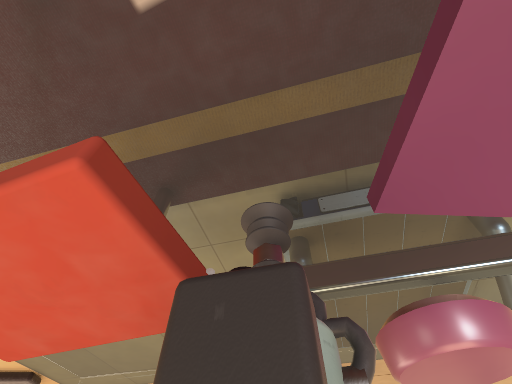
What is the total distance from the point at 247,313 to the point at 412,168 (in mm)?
166

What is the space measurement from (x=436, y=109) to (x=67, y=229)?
24.1 centimetres

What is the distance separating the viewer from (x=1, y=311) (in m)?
0.258

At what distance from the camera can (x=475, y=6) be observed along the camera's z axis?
12.7 centimetres

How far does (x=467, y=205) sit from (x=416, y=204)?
37mm

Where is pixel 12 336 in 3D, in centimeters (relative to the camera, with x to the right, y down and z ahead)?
(-24.9, 14.8, 28.9)

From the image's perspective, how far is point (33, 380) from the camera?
1601 millimetres

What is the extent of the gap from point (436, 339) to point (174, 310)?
309 mm

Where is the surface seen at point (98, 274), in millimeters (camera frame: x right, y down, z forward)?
(-124, 65, 224)

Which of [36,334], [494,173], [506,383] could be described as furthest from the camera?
[506,383]

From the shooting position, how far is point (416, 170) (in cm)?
18.3

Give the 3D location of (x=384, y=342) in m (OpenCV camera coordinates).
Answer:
(0.145, 0.170, 0.319)

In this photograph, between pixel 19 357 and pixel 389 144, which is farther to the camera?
pixel 19 357

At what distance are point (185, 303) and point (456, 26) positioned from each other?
0.539 feet

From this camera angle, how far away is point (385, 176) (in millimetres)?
191

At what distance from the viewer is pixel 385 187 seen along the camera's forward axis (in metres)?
0.191

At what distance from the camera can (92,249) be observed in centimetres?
20.5

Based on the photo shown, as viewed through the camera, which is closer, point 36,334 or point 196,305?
point 196,305

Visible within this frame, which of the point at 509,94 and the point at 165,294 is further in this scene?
the point at 165,294

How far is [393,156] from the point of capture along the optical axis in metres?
0.181

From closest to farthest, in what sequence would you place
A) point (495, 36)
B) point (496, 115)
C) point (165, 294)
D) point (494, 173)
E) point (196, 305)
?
point (196, 305) → point (495, 36) → point (496, 115) → point (494, 173) → point (165, 294)

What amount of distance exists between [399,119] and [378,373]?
194.2 cm

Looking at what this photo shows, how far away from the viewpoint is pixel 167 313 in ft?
0.858
